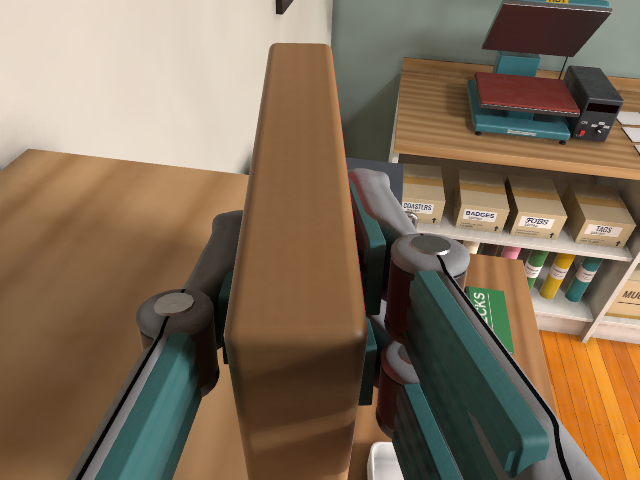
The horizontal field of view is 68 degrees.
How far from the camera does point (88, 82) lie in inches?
16.44

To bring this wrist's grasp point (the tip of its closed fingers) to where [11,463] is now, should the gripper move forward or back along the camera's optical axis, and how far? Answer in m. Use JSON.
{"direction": "forward", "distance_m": 0.053}

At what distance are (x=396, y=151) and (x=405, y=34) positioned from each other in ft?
2.106

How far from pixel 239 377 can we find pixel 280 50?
0.129 m

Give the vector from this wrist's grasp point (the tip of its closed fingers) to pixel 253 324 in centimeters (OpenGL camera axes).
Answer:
(-0.5, -0.6, 5.3)

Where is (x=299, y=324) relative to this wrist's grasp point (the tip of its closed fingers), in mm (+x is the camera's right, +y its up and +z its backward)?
(2, -6, 53)

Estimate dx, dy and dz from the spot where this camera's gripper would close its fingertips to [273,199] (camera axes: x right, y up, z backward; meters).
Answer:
(-0.005, 0.016, 0.027)

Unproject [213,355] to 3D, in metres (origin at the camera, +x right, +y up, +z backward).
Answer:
(-0.022, -0.024, -0.098)

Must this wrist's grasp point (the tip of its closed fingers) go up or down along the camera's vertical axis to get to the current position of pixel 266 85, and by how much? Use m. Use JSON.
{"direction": "up", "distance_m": 0.056}

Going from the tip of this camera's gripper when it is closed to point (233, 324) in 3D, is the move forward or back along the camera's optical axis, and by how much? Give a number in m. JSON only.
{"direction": "back", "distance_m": 0.053}

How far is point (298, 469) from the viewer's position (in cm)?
10.5

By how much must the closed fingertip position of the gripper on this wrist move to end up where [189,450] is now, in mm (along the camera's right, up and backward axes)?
(-46, -76, -59)

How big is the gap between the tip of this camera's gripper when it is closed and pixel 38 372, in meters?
0.155

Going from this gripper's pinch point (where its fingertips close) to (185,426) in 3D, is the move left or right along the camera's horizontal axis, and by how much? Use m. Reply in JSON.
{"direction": "left", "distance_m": 0.018}

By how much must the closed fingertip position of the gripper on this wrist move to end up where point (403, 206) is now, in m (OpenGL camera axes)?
(0.316, 0.132, -1.636)

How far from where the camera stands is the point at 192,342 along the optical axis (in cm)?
8.8

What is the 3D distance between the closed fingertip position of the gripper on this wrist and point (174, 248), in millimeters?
167

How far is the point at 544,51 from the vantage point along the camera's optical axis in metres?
1.571

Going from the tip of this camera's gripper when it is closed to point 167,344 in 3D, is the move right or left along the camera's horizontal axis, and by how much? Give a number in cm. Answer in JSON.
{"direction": "left", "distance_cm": 2.2}
